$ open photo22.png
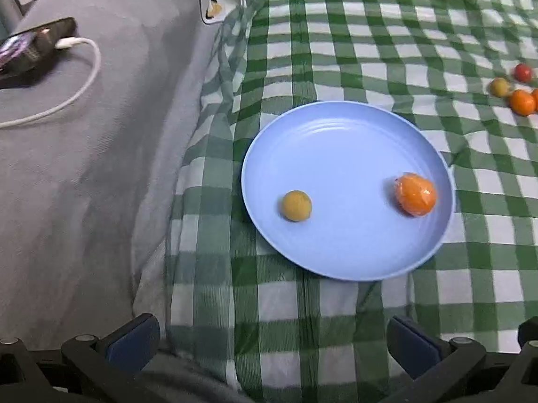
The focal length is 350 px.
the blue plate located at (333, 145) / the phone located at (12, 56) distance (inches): 12.5
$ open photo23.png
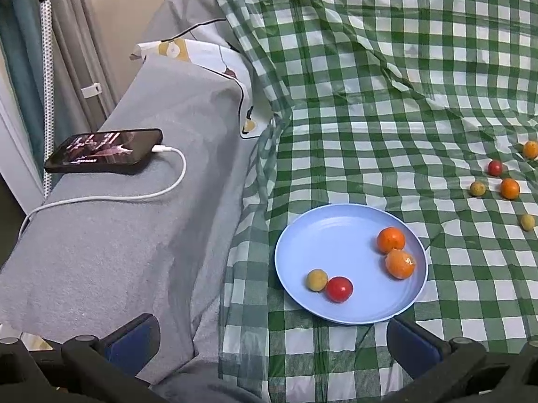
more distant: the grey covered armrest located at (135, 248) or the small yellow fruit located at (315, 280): small yellow fruit
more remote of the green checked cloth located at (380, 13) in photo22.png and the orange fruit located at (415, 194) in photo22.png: green checked cloth
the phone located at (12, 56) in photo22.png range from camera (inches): 8.0
